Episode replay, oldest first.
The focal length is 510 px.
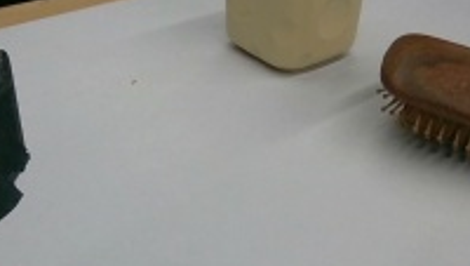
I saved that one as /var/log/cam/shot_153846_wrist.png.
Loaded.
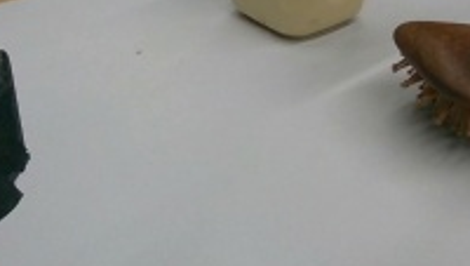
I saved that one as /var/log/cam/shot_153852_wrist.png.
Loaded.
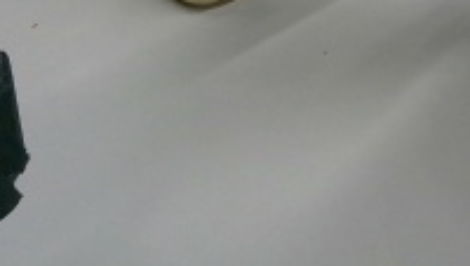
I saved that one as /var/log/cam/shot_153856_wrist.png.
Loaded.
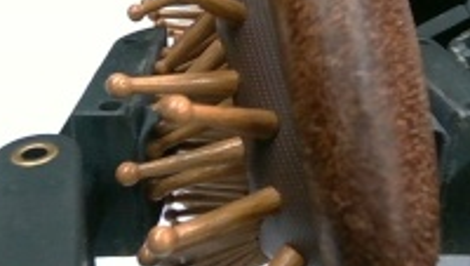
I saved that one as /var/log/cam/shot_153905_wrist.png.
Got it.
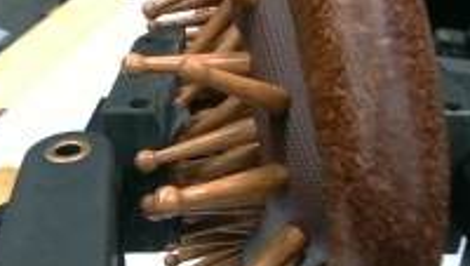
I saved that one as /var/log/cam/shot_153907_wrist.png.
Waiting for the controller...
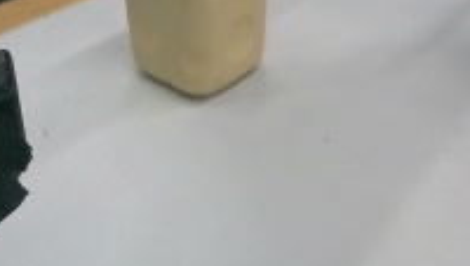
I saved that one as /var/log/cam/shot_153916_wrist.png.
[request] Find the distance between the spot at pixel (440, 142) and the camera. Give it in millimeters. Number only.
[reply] 336
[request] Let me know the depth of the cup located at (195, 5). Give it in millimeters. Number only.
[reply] 316
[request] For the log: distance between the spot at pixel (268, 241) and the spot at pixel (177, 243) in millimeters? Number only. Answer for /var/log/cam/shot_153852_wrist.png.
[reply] 38
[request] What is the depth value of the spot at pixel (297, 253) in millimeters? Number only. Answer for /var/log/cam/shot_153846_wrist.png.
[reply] 231
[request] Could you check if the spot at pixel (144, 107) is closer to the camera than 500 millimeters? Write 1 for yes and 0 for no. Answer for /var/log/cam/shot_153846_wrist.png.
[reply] 1
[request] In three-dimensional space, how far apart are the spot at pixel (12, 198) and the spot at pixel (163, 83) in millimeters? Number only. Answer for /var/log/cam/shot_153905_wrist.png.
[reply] 29
